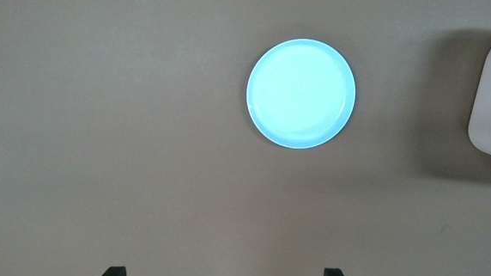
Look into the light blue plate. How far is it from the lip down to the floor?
approx. 10mm
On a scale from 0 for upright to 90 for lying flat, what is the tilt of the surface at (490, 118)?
approx. 9 degrees
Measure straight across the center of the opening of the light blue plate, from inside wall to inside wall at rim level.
approx. 171mm
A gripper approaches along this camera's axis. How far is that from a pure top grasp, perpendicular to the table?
approx. 10 degrees
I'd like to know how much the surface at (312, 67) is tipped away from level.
approx. 3 degrees
